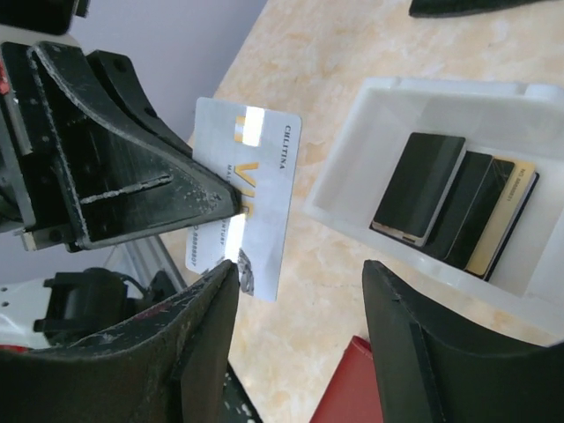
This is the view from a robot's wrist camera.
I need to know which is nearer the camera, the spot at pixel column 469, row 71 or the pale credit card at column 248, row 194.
pale credit card at column 248, row 194
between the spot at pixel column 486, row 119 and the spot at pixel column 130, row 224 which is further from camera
spot at pixel column 486, row 119
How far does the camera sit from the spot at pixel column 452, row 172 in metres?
0.28
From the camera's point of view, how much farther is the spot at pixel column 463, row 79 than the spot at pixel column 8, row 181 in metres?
0.11
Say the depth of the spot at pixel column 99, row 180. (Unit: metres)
0.20
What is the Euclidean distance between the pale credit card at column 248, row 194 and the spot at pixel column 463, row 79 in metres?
0.25
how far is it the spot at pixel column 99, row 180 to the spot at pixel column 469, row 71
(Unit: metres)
0.30
